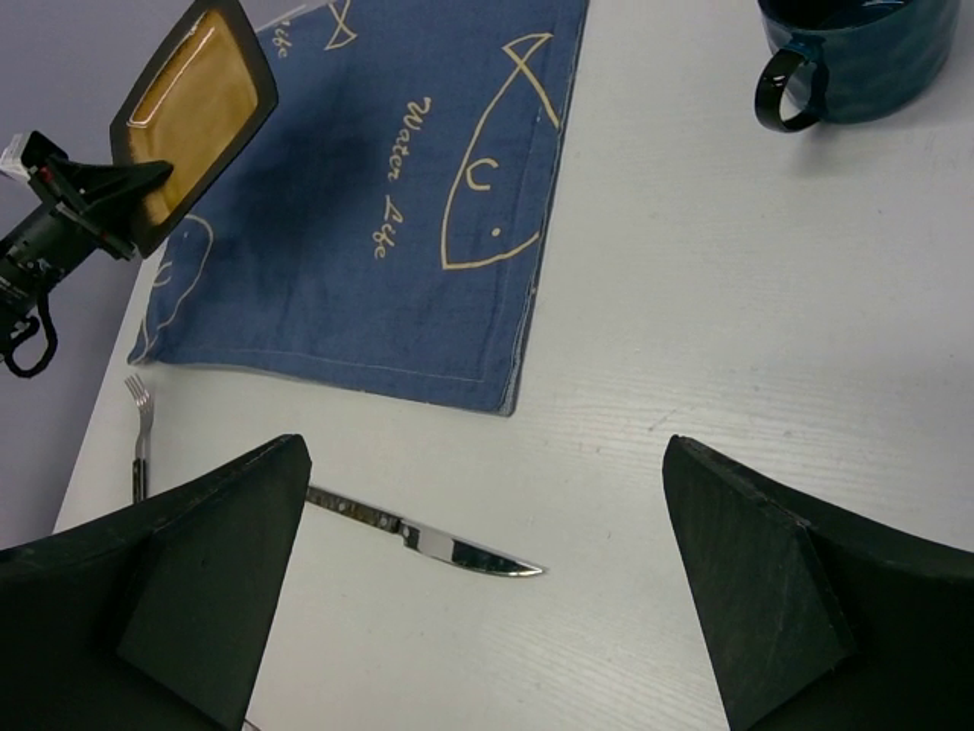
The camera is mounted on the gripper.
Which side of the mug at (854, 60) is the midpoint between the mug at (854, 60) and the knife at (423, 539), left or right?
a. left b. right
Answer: a
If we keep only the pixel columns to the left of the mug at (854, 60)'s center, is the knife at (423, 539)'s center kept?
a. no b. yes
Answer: b
